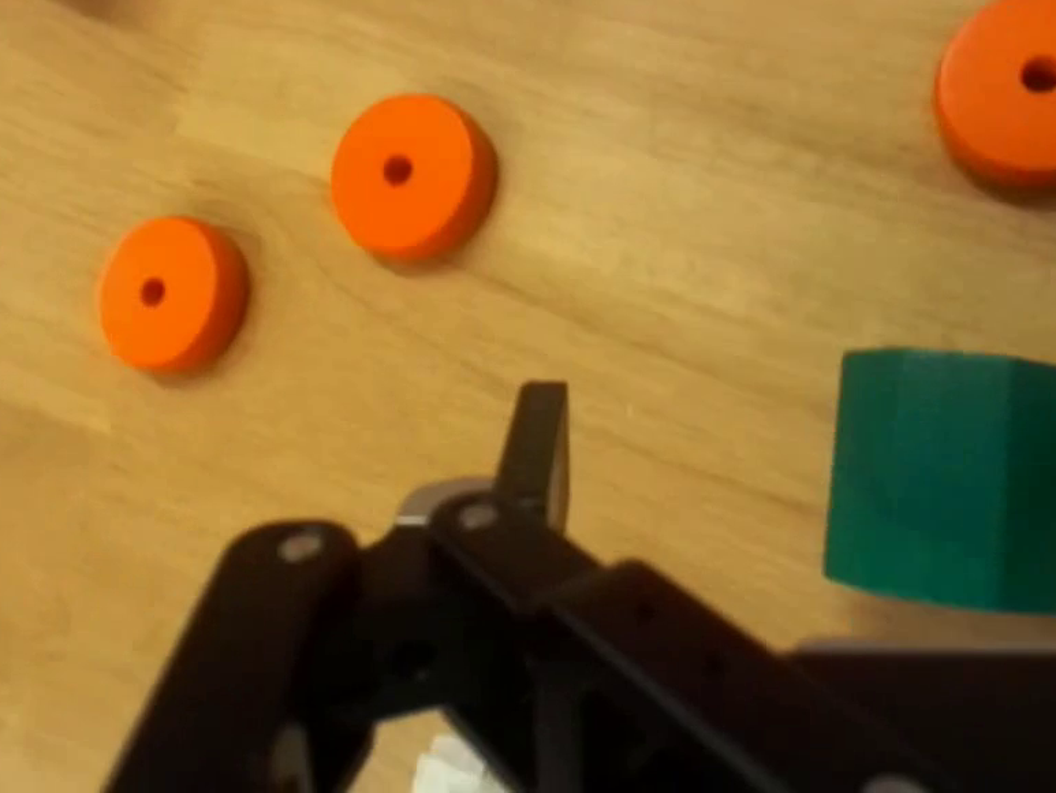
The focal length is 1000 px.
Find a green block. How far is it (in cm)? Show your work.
Pixel: (959, 421)
Endpoints: (946, 603), (968, 354)
Span in pixels = √((968 − 946)² + (603 − 354)²) = 250 px
Actual span ≈ 3.7 cm
Distance from the camera = focal length × actual span ÷ span in pixels = 1000 × 3.7 ÷ 250 = 14.8 cm
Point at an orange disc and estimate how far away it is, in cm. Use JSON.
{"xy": [1045, 70], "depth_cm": 18.3}
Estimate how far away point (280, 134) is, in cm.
24.3
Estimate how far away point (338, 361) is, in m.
0.228
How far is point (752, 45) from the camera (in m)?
0.208
